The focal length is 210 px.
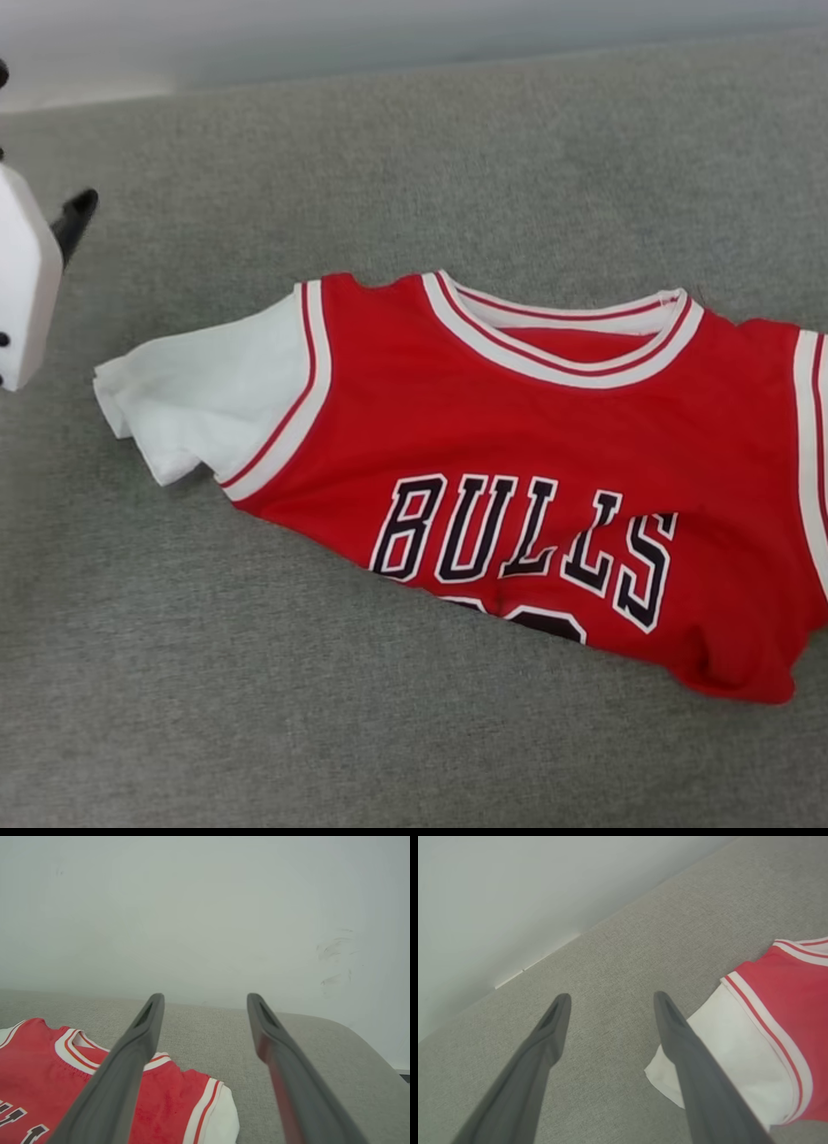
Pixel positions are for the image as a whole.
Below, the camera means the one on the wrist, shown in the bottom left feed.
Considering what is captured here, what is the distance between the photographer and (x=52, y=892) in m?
0.537

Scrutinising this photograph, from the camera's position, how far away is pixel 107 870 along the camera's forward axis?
1.677 feet

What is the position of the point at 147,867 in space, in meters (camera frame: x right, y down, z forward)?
(-0.141, -0.302, 0.505)

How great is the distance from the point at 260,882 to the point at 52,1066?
543 mm

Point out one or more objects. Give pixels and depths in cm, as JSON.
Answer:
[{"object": "wall", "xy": [204, 900], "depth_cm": 52.9}]

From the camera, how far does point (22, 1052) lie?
0.225m

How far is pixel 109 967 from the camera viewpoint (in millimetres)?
615

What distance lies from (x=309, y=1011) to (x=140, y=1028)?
66.0 cm

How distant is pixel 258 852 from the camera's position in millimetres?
482

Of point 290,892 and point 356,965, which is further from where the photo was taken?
point 356,965

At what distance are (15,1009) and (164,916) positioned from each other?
1.247 feet

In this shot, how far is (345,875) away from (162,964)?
1.703 feet

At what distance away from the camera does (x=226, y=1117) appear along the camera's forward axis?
203 millimetres

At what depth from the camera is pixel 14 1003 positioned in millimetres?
387

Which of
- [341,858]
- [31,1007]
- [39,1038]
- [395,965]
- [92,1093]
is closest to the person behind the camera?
[92,1093]

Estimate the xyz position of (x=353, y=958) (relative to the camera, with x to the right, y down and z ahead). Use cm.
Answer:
(41.3, -8.9, 57.4)

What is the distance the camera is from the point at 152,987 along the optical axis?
2.077 feet

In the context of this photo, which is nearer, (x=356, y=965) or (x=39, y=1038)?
(x=39, y=1038)
